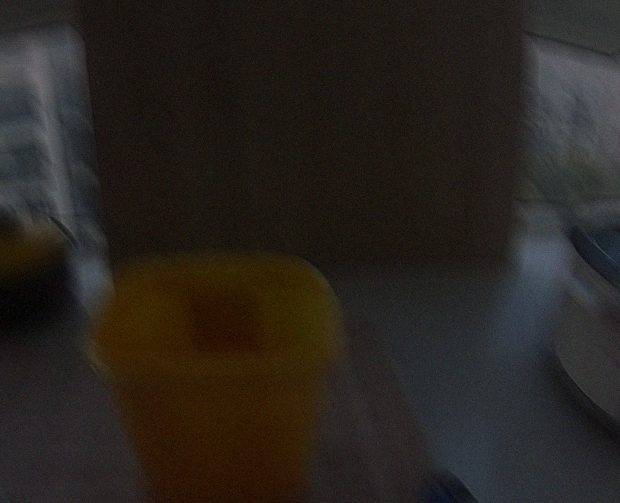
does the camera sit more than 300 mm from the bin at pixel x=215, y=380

No

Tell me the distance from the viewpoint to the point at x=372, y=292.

593 mm

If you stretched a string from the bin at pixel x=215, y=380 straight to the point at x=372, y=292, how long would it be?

372 mm

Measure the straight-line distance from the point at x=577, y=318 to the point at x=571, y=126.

520 mm

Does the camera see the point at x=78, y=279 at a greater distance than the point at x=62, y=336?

Yes

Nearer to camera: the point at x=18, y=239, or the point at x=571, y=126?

The point at x=18, y=239

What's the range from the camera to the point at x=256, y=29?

523 mm

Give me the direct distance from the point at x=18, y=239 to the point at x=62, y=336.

117 mm

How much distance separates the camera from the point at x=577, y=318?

409 mm

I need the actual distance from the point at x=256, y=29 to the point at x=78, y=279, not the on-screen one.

373 mm

